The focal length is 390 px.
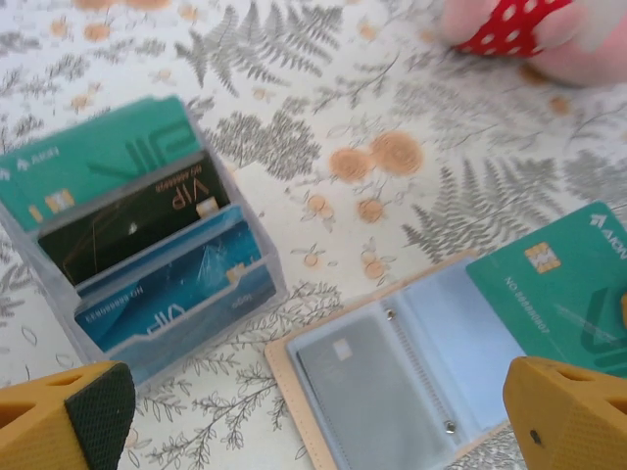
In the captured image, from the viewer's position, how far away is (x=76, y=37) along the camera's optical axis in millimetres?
296

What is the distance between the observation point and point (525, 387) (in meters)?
0.085

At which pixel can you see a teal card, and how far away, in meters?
(554,289), 0.144 meters

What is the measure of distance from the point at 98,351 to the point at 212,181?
0.100 meters

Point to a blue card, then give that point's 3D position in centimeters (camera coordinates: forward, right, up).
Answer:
[167,299], at (19.4, -7.2, -3.2)

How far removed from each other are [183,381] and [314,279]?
9.7 cm

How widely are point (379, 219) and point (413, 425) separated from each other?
0.432 ft

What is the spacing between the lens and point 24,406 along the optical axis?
71 mm

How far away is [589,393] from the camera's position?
7.0 centimetres

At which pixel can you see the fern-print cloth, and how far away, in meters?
(294, 59), 0.321 meters

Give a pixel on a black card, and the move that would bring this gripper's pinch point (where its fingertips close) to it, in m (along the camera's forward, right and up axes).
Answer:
(137, 225), offset (0.098, -0.088, 0.040)

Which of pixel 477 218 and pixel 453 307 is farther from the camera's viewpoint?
pixel 477 218

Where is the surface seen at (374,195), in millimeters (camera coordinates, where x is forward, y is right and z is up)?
(280, 47, 29)

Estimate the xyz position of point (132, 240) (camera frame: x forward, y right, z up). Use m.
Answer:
(0.192, -0.088, -0.003)

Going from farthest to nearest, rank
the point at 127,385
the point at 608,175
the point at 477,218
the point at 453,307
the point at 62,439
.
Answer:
1. the point at 608,175
2. the point at 477,218
3. the point at 453,307
4. the point at 127,385
5. the point at 62,439

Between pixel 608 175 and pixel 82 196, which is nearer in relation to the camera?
pixel 82 196

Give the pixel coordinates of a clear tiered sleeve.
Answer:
(250,294)

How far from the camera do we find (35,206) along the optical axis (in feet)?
0.601

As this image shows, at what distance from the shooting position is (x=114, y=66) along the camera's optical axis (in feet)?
0.953

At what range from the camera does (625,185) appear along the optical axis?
0.322m

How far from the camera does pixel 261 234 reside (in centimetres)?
21.1

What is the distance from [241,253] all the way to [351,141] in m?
0.138
